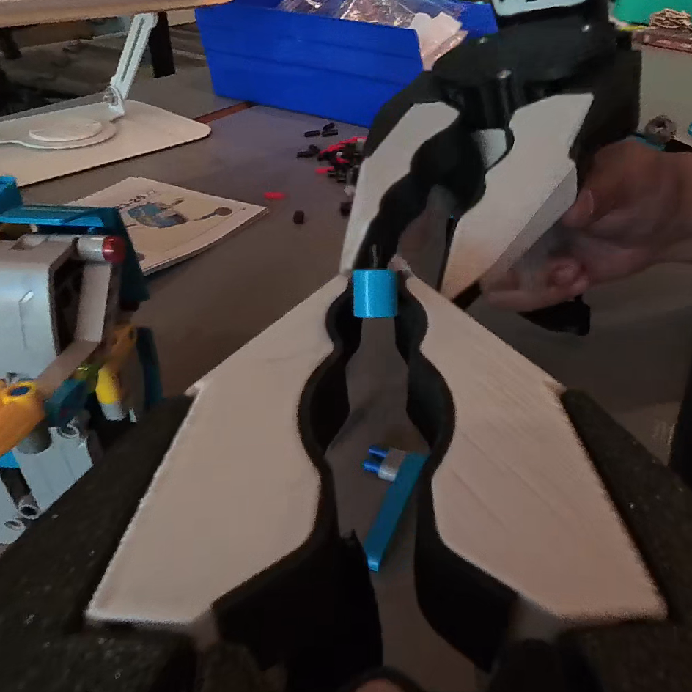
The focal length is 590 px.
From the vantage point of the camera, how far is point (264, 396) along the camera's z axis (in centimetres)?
9.5

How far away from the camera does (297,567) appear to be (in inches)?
2.74

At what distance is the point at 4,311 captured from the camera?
0.166m

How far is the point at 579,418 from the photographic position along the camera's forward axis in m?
0.088

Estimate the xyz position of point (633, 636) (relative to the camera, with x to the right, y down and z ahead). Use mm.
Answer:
(30, 30, 61)

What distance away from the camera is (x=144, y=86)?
738 mm

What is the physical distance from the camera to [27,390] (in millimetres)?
143

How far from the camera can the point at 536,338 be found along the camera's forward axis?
1.071ft

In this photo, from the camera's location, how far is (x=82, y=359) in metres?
0.169

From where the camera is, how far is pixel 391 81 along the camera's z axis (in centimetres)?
57.1

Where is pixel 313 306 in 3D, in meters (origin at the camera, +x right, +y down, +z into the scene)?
(-0.006, -0.008, 0.117)

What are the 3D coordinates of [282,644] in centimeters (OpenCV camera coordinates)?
(-0.7, 3.7, 7.4)
